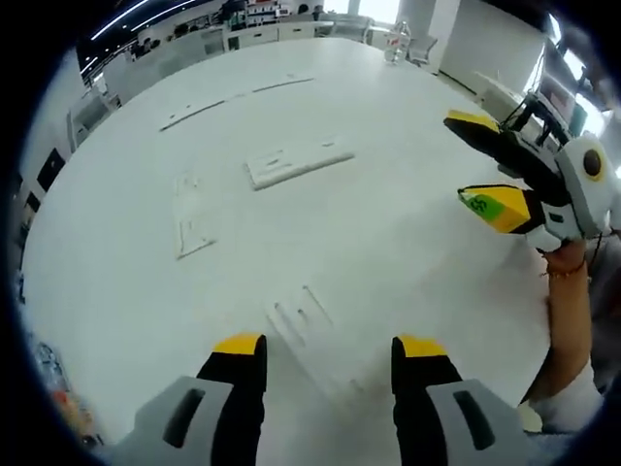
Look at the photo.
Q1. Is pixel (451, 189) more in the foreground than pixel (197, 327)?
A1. no

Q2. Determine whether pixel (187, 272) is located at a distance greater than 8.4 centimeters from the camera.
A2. yes

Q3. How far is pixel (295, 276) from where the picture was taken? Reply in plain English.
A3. The camera sees pixel (295, 276) at a depth of 14.8 centimeters.

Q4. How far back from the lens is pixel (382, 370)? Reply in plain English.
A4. Pixel (382, 370) is at a depth of 12.1 centimeters.

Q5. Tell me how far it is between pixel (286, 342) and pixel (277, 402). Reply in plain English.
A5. Between pixel (286, 342) and pixel (277, 402), the distance is 4.8 centimeters.

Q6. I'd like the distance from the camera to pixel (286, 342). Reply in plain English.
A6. Judging by eye, pixel (286, 342) is 12.7 centimeters from the camera.

